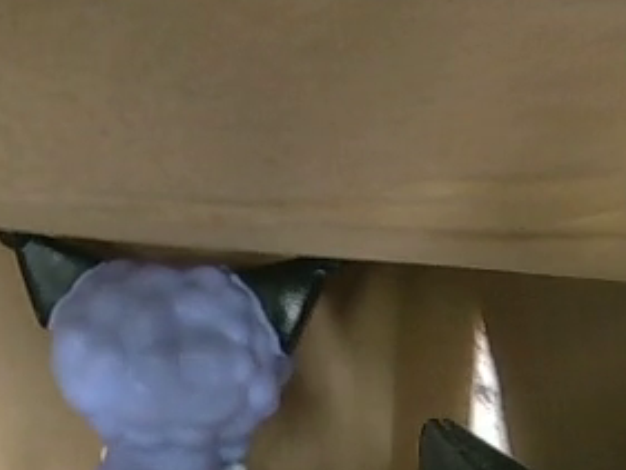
Question: For my depth test, please say which of pixel (105,382) and pixel (317,310) is the farther object.
Answer: pixel (317,310)

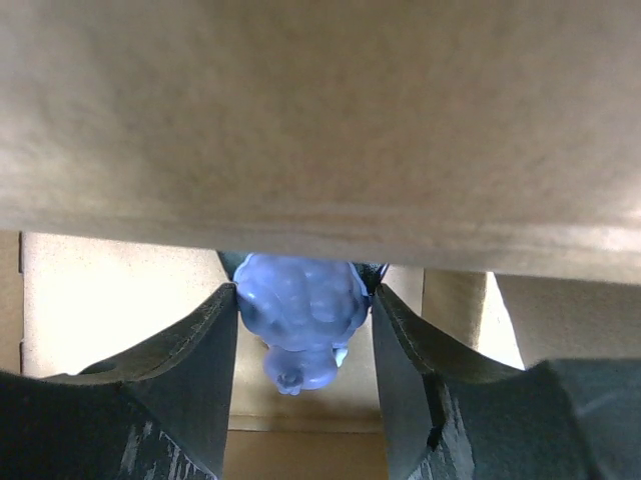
Question: For my depth test, please say which of pixel (373,315) and pixel (299,396) is the farther object.
Answer: pixel (299,396)

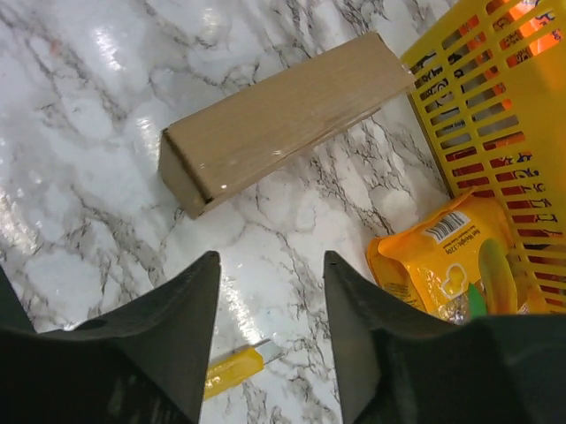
Question: For my depth test, please say which of pixel (49,76) and pixel (448,391) is the farther object.
Answer: pixel (49,76)

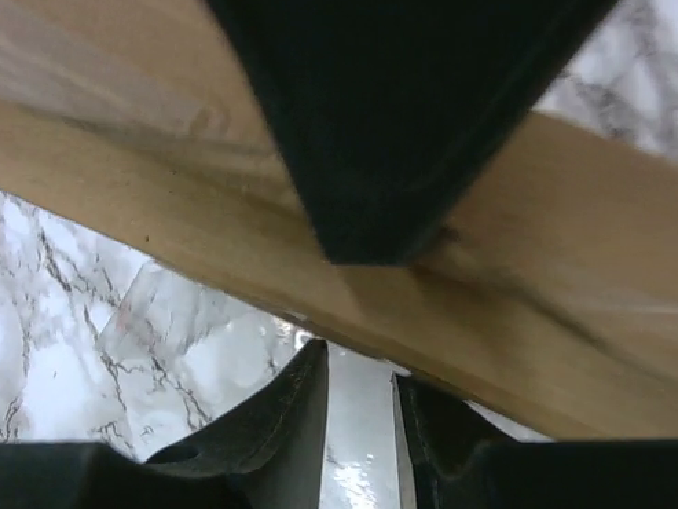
Question: For my depth test, please say which of pixel (248,310) and pixel (532,180) is the farther object.
Answer: pixel (248,310)

